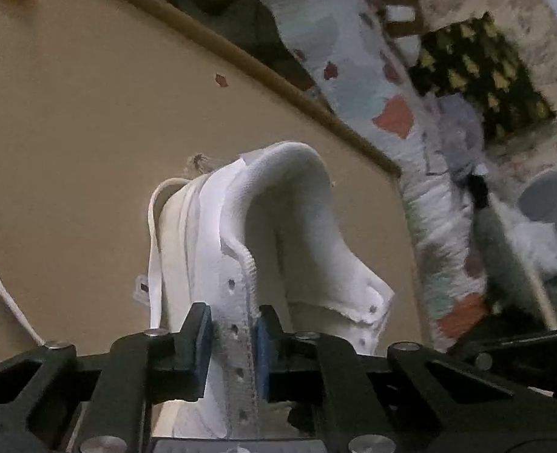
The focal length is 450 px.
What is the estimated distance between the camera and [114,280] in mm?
210

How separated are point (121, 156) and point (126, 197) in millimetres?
25

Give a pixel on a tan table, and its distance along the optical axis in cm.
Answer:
(51, 102), 21.8 cm

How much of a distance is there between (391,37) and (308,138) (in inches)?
36.63

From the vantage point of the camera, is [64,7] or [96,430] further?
[64,7]

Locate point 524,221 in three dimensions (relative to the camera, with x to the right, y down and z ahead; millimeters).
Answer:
(655, -8, 1090)

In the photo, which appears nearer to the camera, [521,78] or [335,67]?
[335,67]

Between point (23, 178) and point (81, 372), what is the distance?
0.14 m

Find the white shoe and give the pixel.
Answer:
(282, 235)

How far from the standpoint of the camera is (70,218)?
0.668 ft

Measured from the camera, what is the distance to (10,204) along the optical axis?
18.1cm

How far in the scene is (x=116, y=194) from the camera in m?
0.23

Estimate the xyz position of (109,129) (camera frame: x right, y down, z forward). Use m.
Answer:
(-0.095, -0.055, 0.243)

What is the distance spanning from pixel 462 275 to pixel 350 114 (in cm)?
42.1

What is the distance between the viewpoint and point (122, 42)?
0.903ft

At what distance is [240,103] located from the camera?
13.77 inches

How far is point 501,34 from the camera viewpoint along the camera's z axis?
120.8 cm

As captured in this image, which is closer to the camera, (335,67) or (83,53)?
(83,53)

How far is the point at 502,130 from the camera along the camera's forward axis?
117.1 cm
